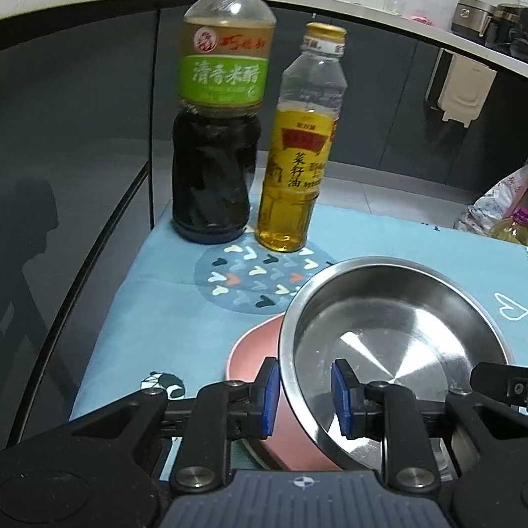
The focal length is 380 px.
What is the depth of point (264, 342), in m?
0.24
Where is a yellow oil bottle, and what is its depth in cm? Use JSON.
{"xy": [298, 164], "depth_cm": 30.5}
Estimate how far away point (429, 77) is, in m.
1.25
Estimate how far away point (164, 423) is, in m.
0.09
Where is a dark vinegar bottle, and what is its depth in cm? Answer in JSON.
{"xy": [214, 143], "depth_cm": 29.1}
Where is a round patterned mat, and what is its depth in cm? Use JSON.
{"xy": [253, 279], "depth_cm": 33.2}
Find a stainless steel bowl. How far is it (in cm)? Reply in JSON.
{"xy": [394, 345], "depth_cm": 19.3}
